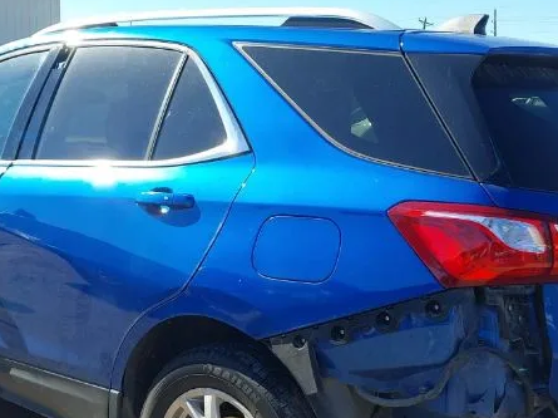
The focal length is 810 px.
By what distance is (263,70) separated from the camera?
271 centimetres

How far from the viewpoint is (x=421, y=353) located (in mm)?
2209

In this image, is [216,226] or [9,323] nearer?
[216,226]

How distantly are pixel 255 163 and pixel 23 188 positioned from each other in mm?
1120

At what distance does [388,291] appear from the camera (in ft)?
7.29

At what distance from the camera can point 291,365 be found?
7.83 feet

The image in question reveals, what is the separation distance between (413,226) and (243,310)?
0.59 meters

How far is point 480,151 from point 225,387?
1.07m

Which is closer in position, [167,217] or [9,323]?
[167,217]

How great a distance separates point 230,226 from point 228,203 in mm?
76

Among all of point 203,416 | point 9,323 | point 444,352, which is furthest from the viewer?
point 9,323

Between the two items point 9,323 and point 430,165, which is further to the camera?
point 9,323

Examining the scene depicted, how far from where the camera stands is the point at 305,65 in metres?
2.65

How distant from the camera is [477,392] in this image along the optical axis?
2199mm

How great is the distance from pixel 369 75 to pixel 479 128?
40 cm

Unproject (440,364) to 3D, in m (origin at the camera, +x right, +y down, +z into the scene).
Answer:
(0.44, 0.42, 2.19)

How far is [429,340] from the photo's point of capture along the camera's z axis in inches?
86.5

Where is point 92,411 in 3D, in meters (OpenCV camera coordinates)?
(-0.70, 0.76, 3.00)

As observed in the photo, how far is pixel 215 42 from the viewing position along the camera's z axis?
2.87 metres

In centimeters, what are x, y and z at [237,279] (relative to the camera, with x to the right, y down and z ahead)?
(-13, 21, 247)

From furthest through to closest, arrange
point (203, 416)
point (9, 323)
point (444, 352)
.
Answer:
1. point (9, 323)
2. point (203, 416)
3. point (444, 352)

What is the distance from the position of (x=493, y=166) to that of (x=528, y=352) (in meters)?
0.52

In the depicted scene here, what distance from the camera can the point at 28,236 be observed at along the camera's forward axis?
3124 millimetres
